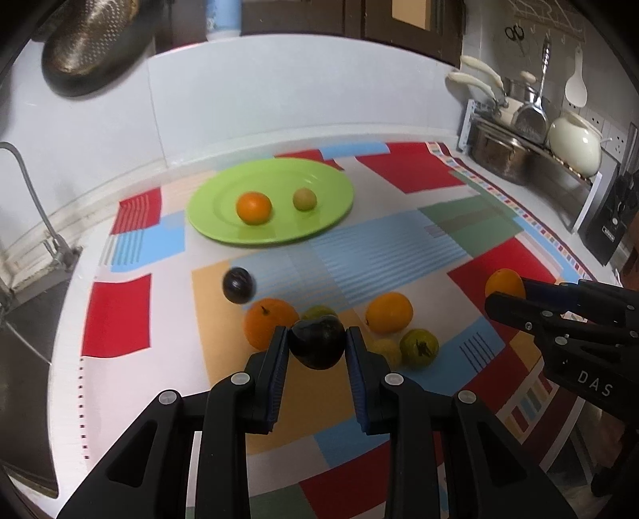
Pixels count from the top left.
For the green plate at (211, 213) and the dark round fruit at (238, 285), which is farther from the camera?
1. the dark round fruit
2. the green plate
2. the green plate

Tell me if the dark round fruit at (238, 285) would slide into a 1 centimetre opening without touching the sides.
1. Yes
2. No
2. No

